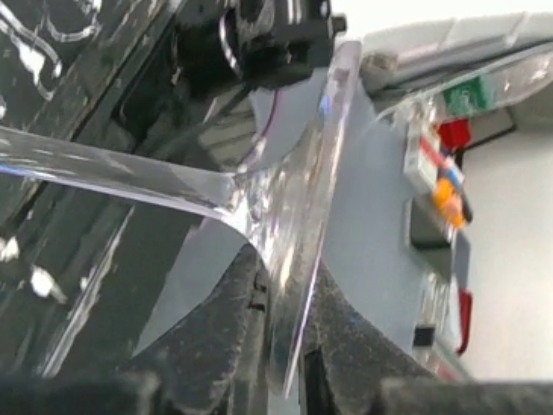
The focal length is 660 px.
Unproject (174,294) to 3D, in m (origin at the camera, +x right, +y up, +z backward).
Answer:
(-0.076, -0.065, -0.502)

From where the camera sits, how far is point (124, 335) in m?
0.455

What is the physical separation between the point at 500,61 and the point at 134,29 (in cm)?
46.1

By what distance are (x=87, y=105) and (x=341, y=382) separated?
42.4cm

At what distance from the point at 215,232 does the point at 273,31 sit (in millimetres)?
184

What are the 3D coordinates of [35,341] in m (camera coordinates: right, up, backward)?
(-0.145, -0.081, -0.403)

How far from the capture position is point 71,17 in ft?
1.514

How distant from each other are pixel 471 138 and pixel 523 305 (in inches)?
37.87

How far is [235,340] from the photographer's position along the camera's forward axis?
89 mm

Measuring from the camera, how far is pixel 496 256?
2811 mm

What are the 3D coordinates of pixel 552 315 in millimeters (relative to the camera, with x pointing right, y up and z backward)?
(1065, -416, -2517)

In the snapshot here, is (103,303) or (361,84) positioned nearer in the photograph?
(103,303)

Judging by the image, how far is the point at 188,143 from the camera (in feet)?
1.765

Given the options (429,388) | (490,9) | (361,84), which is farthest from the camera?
(361,84)

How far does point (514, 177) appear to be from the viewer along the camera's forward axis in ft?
9.917

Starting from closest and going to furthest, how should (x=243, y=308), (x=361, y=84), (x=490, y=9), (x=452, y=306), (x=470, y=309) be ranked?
(x=243, y=308) < (x=490, y=9) < (x=361, y=84) < (x=452, y=306) < (x=470, y=309)

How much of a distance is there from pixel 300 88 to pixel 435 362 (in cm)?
39.2

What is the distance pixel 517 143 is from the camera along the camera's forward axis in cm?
313.4

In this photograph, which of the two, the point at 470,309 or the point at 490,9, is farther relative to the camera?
the point at 470,309

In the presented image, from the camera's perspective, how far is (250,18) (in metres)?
0.454

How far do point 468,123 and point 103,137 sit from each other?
2963mm

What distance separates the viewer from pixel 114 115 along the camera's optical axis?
0.480 meters

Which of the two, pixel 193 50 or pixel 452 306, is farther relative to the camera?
pixel 452 306
